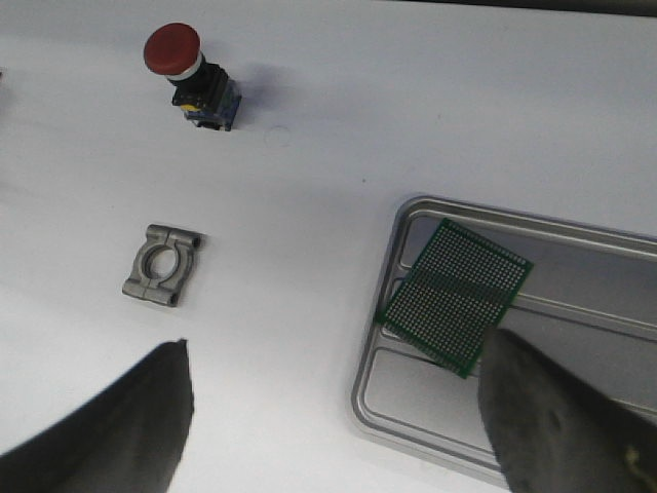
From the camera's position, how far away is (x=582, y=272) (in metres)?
0.29

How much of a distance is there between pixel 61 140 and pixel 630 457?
1.486ft

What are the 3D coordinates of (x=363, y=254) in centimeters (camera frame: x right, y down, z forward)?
(2.5, 1.3, 33.1)

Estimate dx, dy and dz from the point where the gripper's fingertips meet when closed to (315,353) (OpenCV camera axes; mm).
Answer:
(-9, 42, 199)

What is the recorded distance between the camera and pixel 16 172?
421 millimetres

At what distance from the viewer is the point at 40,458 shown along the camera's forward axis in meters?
0.07

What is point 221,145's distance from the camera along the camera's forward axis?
0.39 meters

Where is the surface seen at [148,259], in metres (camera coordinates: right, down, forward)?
(-0.125, 0.017, 0.357)

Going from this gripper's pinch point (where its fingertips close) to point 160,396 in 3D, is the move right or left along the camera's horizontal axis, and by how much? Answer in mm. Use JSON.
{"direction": "left", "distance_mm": 35}

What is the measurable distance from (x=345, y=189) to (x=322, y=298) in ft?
0.26

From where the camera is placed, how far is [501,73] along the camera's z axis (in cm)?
35.4

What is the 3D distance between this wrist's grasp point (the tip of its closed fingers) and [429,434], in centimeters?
19.3

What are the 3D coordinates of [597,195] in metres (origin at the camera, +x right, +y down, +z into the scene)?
(0.166, -0.024, 0.311)

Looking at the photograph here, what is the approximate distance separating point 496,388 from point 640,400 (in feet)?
0.71

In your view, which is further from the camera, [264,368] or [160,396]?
[264,368]

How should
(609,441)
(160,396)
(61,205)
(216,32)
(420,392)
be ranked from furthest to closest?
(216,32), (61,205), (420,392), (160,396), (609,441)

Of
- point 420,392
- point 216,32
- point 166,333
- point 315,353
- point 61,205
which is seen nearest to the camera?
point 420,392

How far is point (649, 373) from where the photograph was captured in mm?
271

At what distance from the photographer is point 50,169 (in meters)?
0.41

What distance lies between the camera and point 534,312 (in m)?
0.29

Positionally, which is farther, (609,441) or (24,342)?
(24,342)

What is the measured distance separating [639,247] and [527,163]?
0.08 meters

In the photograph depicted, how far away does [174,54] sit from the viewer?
1.067ft

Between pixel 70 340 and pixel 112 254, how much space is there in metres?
0.07

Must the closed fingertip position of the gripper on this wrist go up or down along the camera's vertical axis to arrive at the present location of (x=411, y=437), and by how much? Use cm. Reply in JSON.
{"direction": "down", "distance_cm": 8.1}

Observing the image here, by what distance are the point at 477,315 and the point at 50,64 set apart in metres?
0.42

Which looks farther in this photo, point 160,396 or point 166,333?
point 166,333
